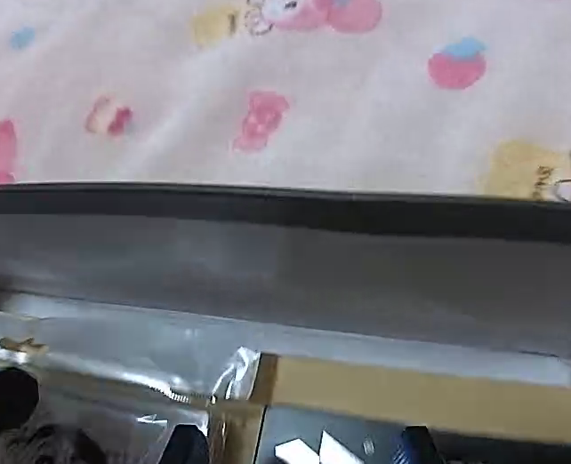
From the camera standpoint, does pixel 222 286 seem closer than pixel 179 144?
Yes

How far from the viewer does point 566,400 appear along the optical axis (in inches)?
5.91

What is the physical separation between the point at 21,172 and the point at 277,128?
0.451 feet

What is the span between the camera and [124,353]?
0.185 metres

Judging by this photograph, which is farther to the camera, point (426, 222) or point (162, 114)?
point (162, 114)

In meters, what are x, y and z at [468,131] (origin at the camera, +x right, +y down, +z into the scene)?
(0.075, -0.043, 0.217)

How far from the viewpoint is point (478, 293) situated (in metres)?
0.131

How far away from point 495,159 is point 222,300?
0.397 ft

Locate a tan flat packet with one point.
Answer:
(420, 390)

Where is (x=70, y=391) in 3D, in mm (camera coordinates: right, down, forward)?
(-76, 54, 176)

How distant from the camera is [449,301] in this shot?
0.458 ft

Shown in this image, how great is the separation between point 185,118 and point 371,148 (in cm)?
9.0

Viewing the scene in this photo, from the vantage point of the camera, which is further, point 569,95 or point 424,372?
point 569,95

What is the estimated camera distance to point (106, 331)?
0.637 ft

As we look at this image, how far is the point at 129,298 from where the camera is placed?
191 millimetres

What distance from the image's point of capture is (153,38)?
0.284 metres

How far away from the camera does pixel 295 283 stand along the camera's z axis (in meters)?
0.148

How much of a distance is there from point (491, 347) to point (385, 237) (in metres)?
0.075
